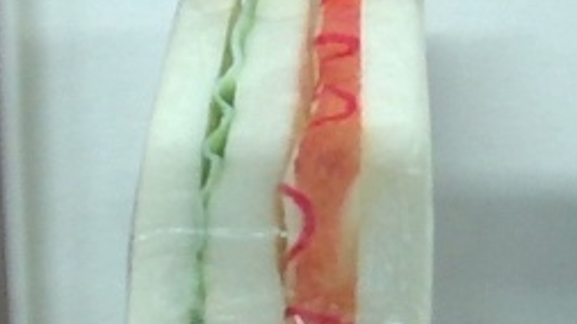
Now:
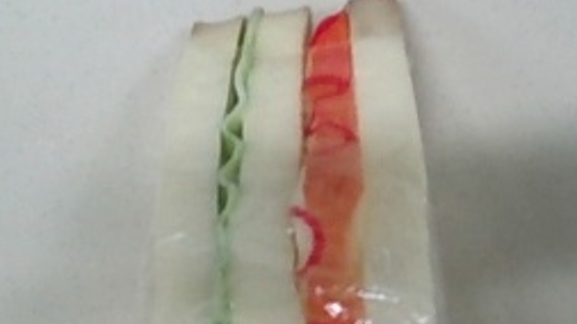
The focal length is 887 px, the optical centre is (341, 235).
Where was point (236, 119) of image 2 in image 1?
moved
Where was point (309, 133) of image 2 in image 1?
moved
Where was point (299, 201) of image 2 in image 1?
moved
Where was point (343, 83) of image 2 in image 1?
moved
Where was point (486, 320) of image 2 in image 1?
[548, 294]
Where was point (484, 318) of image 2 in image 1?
[547, 292]
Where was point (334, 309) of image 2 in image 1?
moved
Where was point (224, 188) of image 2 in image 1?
moved
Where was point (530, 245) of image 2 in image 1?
out of view
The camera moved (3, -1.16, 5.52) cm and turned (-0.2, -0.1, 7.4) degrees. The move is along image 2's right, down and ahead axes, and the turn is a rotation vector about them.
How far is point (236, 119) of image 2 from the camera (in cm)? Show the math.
Match in image 1: it moved, so can't triangulate
Estimated depth ≈ 16.9 cm
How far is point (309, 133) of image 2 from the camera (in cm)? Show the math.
Match in image 1: it moved, so can't triangulate
Estimated depth ≈ 16.5 cm
